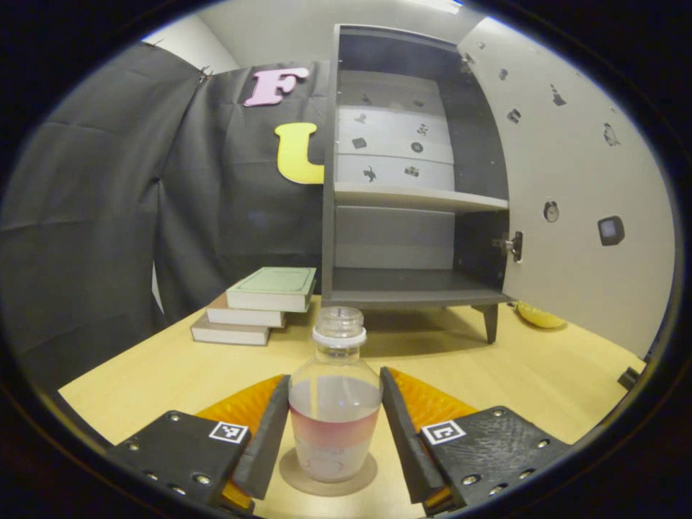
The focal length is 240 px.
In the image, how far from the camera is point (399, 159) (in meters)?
0.680

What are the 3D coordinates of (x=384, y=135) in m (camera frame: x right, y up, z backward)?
(0.135, 0.475, -0.669)

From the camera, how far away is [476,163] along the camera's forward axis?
52.9 cm

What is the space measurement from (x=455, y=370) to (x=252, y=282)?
0.541 m

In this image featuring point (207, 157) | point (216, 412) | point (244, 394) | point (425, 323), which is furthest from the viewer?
point (207, 157)

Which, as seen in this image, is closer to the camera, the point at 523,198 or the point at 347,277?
the point at 523,198

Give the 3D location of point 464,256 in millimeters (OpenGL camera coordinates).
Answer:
(361, 10, -635)

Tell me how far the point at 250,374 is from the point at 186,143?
1.155m

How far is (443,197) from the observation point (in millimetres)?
405

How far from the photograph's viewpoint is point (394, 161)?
68.1 cm

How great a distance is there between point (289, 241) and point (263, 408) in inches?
33.29

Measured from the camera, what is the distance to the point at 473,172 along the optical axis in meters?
0.557

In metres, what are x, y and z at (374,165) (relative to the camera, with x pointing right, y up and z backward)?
(0.095, 0.344, -0.683)

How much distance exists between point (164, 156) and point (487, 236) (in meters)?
1.361

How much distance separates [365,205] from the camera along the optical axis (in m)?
0.655

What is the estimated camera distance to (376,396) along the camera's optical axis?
4.22 inches

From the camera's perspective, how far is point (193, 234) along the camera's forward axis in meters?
0.857

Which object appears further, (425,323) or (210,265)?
(210,265)

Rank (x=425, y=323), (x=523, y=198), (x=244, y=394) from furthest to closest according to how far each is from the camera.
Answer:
(x=425, y=323) > (x=523, y=198) > (x=244, y=394)

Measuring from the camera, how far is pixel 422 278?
22.39 inches

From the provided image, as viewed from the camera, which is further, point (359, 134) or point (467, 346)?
point (359, 134)

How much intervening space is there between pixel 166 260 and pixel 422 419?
1122 mm

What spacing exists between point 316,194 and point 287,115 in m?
0.504
